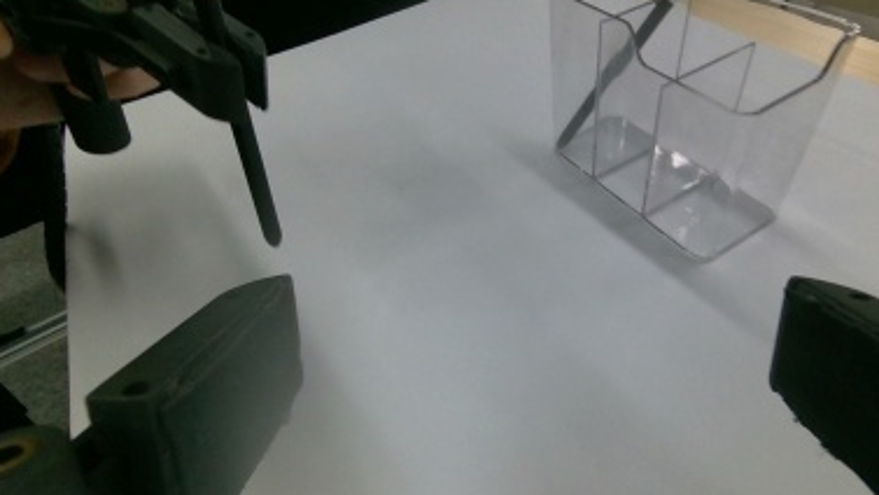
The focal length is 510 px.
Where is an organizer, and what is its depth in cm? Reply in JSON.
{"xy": [698, 64], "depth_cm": 26.3}
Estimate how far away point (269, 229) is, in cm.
21.1
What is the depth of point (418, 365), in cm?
23.2
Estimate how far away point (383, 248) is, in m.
0.285
